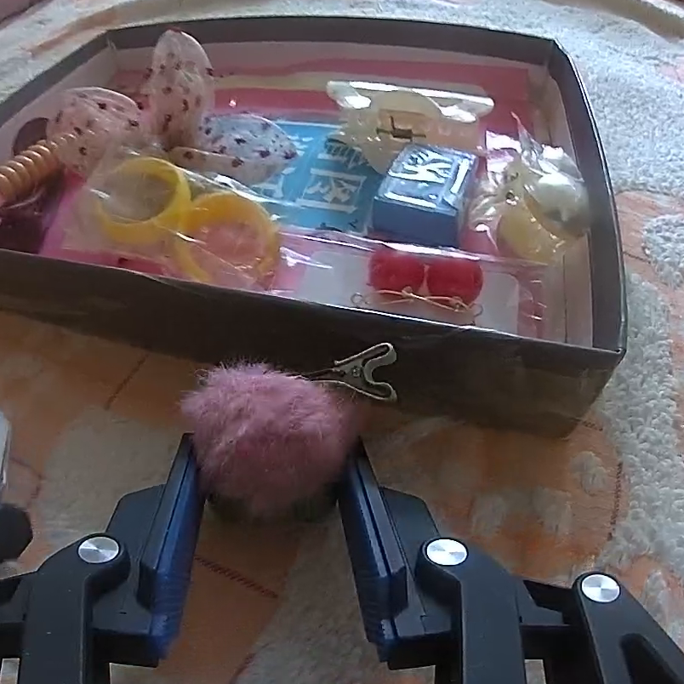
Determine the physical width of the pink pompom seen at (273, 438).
~3.7 cm

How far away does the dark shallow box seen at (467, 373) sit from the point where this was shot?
~11.9 cm

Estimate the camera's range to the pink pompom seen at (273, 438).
~10.3 cm

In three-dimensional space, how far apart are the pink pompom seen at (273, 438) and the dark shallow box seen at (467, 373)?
~5.1 cm

